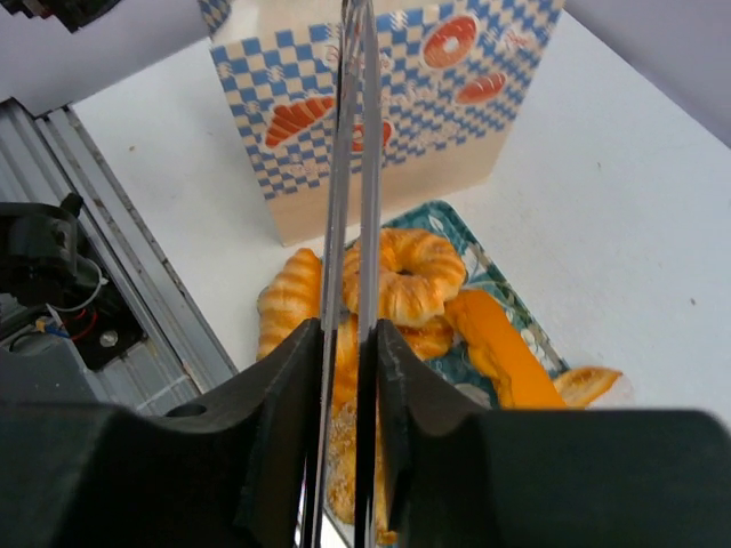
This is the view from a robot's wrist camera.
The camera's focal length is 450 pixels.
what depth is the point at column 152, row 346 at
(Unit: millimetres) 512
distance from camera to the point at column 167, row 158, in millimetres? 592
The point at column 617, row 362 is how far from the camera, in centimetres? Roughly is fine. 51
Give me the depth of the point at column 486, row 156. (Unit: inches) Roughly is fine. 21
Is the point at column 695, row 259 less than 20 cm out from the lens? No.
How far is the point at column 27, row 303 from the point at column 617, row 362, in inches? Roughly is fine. 25
